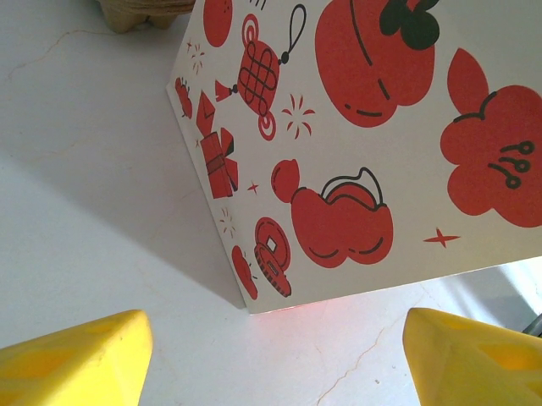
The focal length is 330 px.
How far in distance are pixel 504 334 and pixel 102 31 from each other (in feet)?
1.12

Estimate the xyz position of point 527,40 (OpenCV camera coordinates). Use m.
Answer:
(0.067, -0.042, 0.086)

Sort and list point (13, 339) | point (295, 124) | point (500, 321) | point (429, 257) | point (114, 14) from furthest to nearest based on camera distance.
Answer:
point (500, 321) → point (114, 14) → point (13, 339) → point (295, 124) → point (429, 257)

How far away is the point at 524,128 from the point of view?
9.0 cm

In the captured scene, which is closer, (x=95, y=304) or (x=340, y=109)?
(x=340, y=109)

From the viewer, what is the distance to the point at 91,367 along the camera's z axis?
0.217ft

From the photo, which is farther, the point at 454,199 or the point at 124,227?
the point at 124,227

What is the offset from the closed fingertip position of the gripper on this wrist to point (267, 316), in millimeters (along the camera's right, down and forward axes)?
(-5, 55, 168)

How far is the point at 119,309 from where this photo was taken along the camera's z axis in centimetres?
21.7

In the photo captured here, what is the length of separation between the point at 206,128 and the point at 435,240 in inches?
7.12

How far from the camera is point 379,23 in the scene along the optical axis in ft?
0.39

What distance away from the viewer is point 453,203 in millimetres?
110

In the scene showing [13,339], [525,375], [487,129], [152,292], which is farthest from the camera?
[152,292]

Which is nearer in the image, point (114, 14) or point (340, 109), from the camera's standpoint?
point (340, 109)

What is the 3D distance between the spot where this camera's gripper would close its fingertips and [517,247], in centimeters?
7.4

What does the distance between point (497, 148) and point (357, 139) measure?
52 mm

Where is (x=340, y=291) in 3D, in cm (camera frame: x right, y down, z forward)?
(3.4, 4.4, 16.4)

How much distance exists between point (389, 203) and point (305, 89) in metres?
0.07

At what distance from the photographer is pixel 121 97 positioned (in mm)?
272

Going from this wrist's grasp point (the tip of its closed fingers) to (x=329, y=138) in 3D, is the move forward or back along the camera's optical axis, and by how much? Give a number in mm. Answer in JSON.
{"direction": "forward", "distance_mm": 56}

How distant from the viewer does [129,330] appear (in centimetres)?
8.2

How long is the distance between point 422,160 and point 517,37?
43mm

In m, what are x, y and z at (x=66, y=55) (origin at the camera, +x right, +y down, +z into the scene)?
(-0.164, -0.118, 0.264)

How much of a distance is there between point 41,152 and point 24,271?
0.270 feet

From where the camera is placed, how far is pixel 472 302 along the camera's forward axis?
0.38 meters

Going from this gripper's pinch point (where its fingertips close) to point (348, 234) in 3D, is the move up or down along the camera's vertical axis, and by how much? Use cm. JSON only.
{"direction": "up", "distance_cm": 2.0}

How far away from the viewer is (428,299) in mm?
351
